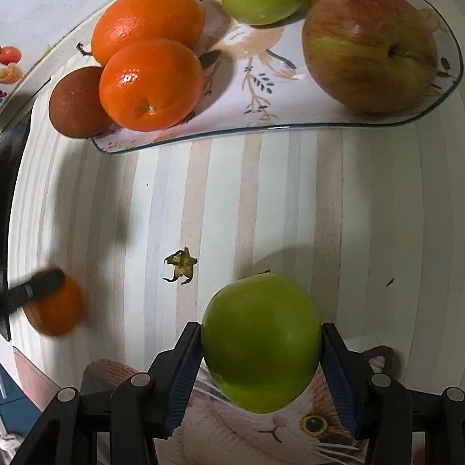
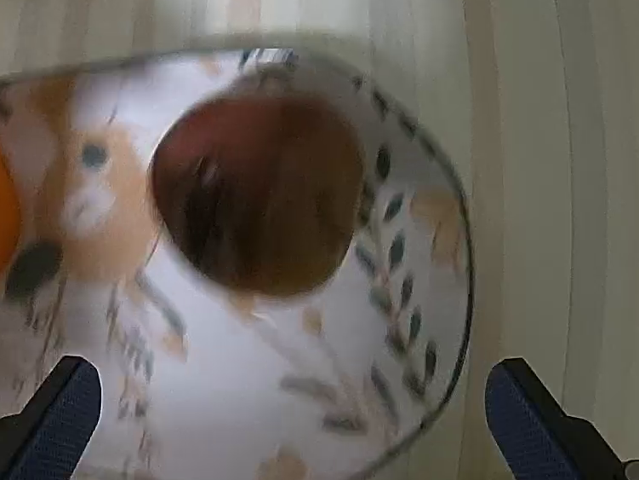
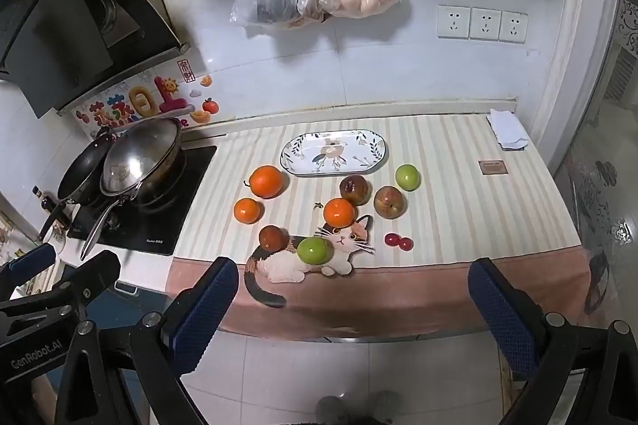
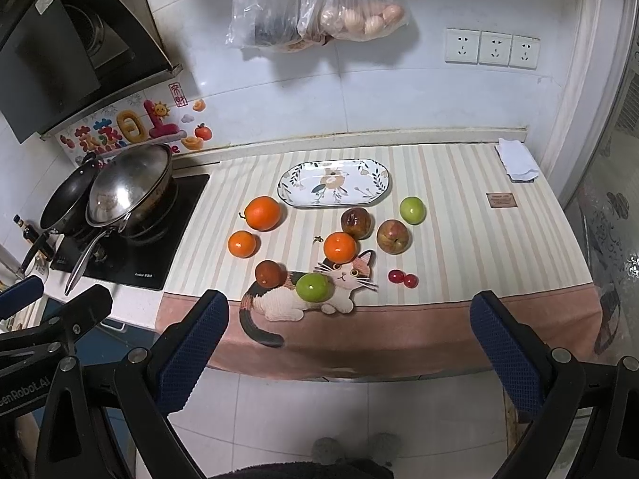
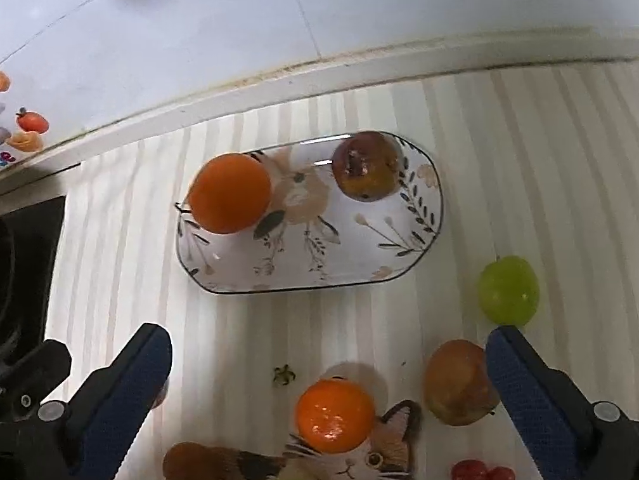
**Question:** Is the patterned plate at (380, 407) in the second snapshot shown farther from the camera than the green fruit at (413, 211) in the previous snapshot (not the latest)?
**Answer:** nope

